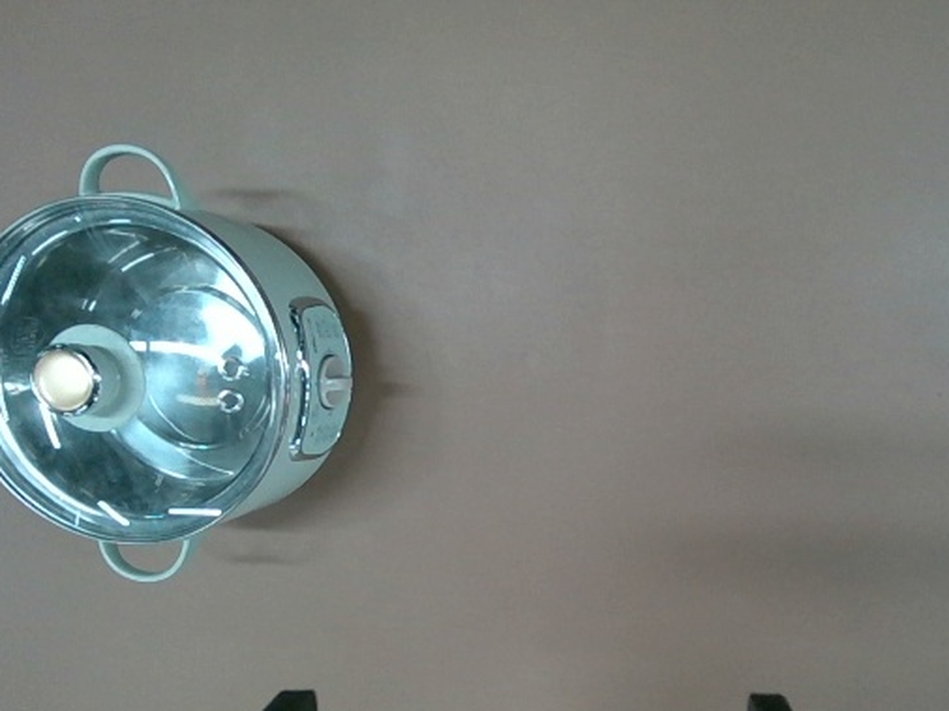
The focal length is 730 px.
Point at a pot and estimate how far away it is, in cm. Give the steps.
Pixel: (162, 355)
Opposite edges: (15, 495), (272, 238)
Span in the image = √((272 - 15)² + (495 - 238)²) = 363 px
True span ≈ 26.1 cm
Distance from the camera = focal length × true span / span in the image = 730 × 26.1 / 363 = 52.5 cm
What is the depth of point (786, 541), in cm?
63.3
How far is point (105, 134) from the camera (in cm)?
60.8
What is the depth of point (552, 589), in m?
0.652
